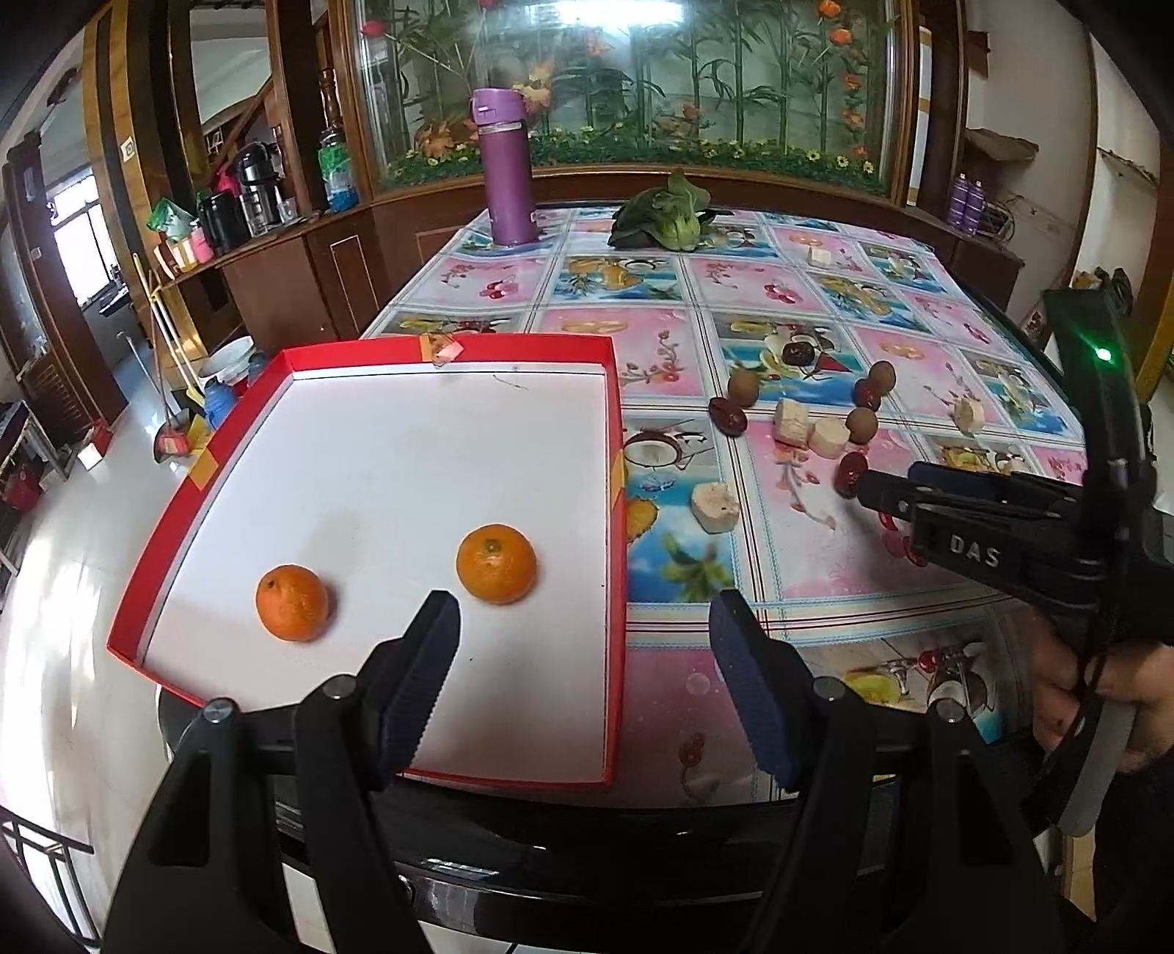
pos of the small orange tangerine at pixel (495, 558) relative to cam, x right, y down, z forward, in cm -> (-3.4, 2.9, 17.2)
From the gripper camera's point of view, where exactly is the purple flask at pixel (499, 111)? Please answer with x, y, z in cm using the axes x right, y down, z forward. -> (-10.0, -44.8, 39.9)
